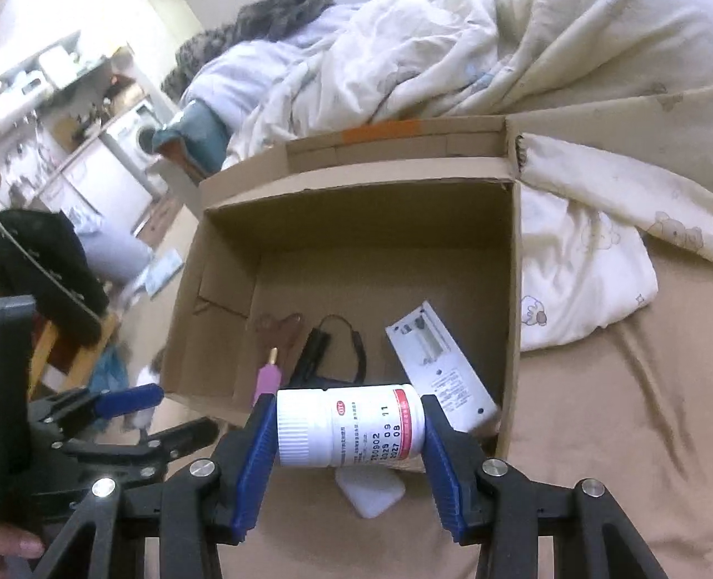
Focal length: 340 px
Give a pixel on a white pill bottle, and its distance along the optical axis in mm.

350,427, 105 mm

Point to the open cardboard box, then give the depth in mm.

353,221, 297 mm

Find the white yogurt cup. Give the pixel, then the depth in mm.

white yogurt cup not found

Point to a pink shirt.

no pink shirt in view

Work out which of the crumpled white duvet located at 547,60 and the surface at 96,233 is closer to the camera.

the crumpled white duvet located at 547,60

